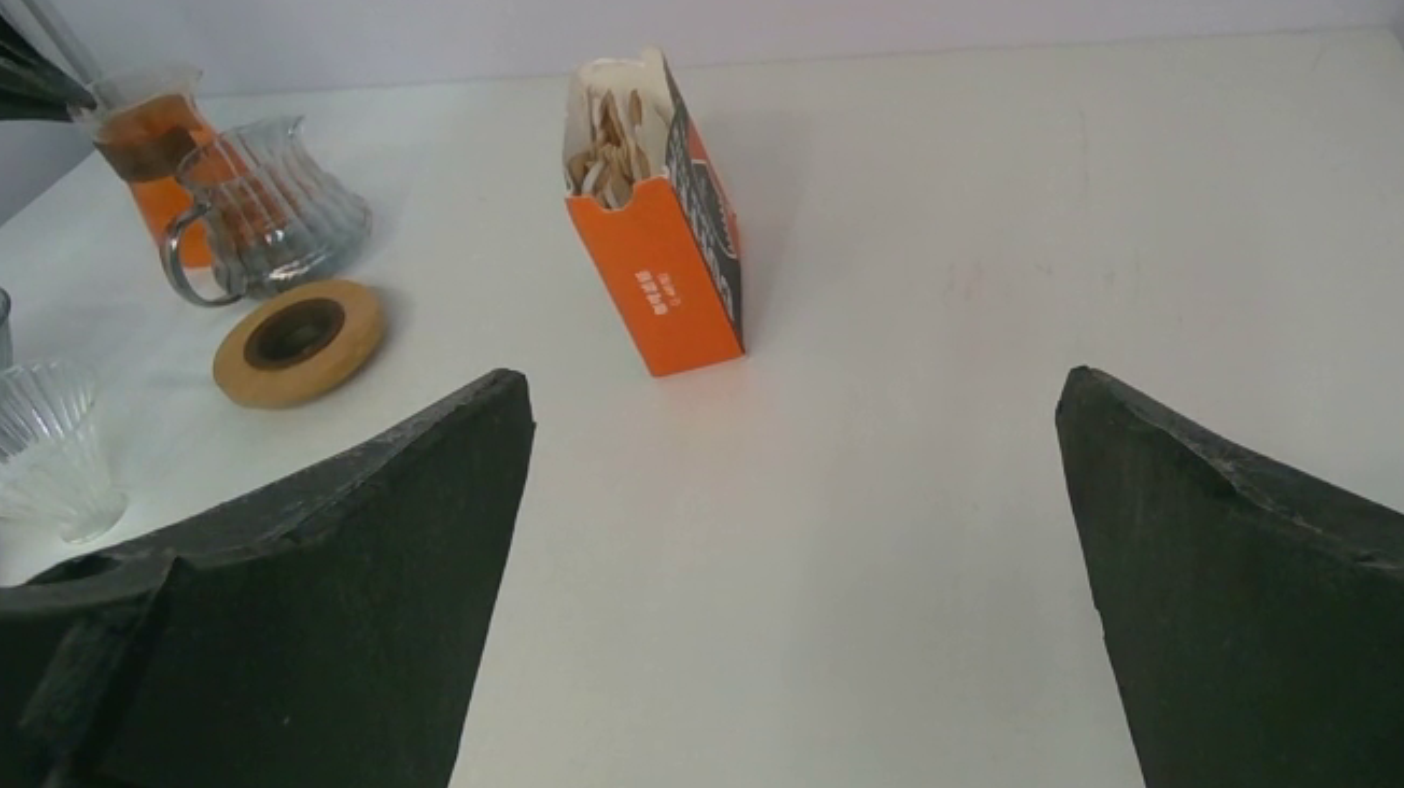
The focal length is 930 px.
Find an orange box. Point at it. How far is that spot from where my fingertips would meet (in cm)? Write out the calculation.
Where the fingertips would meet: at (794, 386), depth ≈ 14.9 cm
Orange box: at (660, 235), depth ≈ 45.0 cm
Ahead = object depth - fingertip depth = 45.0 - 14.9 = 30.1 cm
Right of the fingertips ≈ -6.8 cm
Down from the fingertips ≈ -3.8 cm
Distance = √(ahead² + right² + down²) = √(30.1² + (-6.8)² + (-3.8)²) = 31.1 cm
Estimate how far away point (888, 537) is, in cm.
41.7
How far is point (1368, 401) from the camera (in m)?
0.427
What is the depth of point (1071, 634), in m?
0.370
